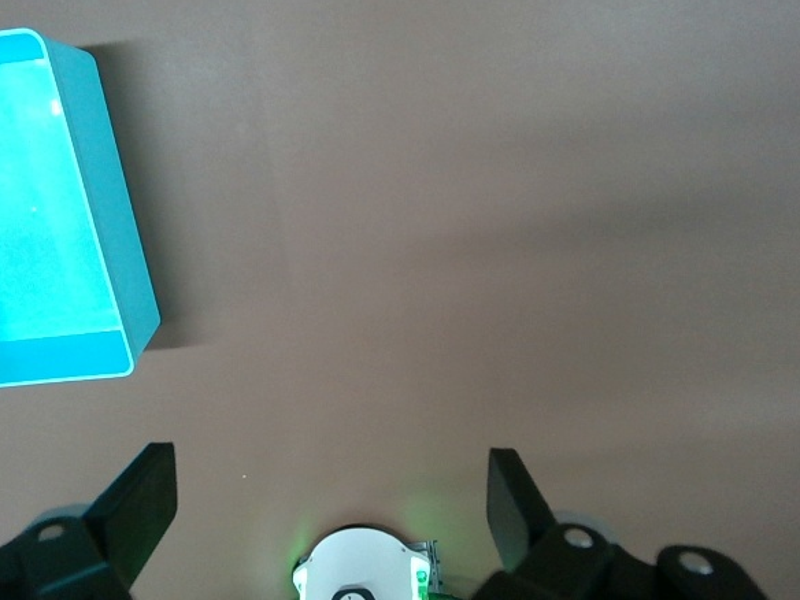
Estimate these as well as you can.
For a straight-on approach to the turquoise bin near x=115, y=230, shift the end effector 24.0 cm left and 7.6 cm up.
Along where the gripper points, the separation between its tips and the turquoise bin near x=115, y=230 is 37.2 cm.
